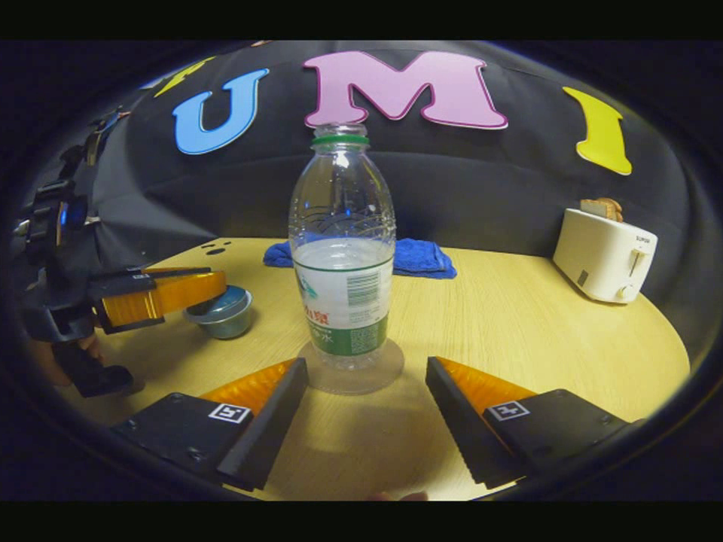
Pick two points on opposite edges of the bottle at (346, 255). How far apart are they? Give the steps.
Real size ≈ 6.4 cm
Endpoints: (292, 259), (394, 253)
Apparent size = sqrt((394 - 292)^2 + (259 - 253)^2) = 102 px
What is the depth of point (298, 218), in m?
0.121
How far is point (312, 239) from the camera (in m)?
0.124
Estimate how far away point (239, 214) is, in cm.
55.2
